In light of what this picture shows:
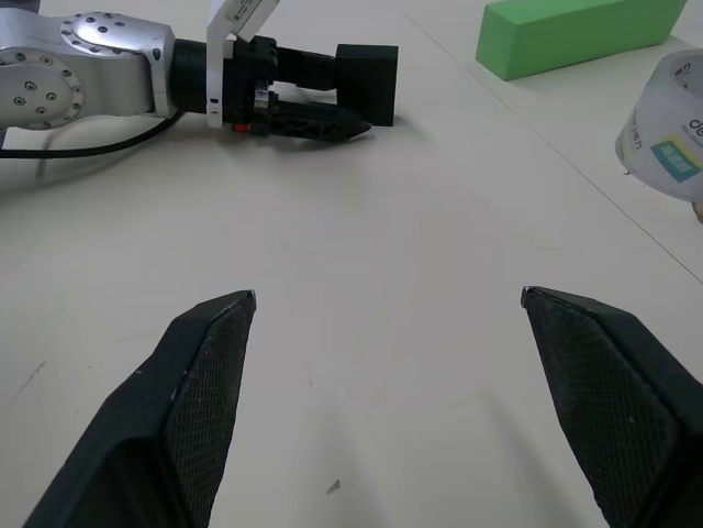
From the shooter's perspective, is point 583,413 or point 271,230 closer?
point 583,413

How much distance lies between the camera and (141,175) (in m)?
0.298

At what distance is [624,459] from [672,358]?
0.017 m

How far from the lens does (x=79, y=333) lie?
8.77 inches

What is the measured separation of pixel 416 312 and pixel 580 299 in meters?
0.141

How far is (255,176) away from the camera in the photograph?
0.297 metres

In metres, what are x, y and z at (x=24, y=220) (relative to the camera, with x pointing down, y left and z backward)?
(-0.028, 0.206, -0.274)

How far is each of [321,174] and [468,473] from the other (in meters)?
0.204

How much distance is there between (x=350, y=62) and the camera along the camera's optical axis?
30.0 centimetres

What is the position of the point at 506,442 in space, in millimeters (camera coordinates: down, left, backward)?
(75, -67, -180)

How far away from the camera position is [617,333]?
0.072 metres

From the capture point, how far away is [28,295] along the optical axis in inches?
9.42

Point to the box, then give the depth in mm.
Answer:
(369, 78), 307 mm

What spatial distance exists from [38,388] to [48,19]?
22.3 centimetres

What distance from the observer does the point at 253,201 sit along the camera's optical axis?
0.921 feet

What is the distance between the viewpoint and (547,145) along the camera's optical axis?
0.322 m

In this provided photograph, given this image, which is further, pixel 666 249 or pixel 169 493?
pixel 666 249

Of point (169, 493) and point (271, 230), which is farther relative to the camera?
point (271, 230)
